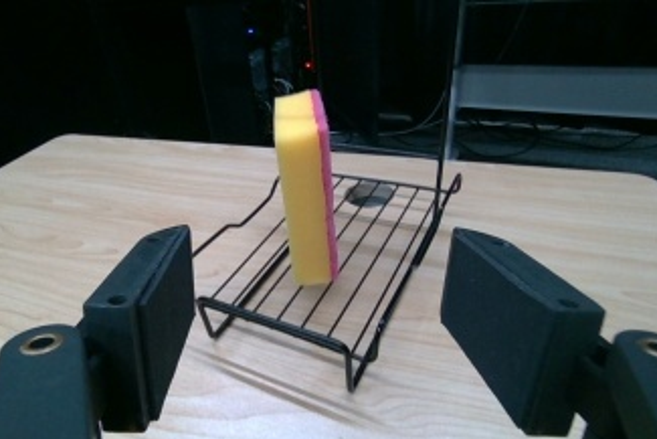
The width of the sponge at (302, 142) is 2.8 centimetres.
